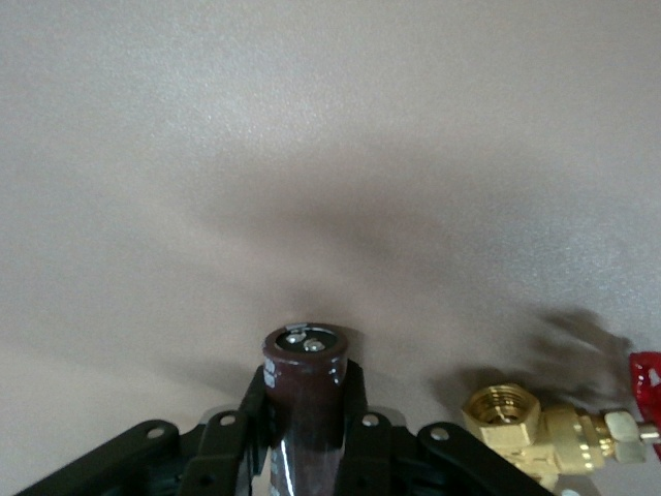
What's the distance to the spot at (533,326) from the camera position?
roughly 15.0 cm
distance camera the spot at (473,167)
roughly 13.9 cm
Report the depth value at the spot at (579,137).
roughly 13.6 cm
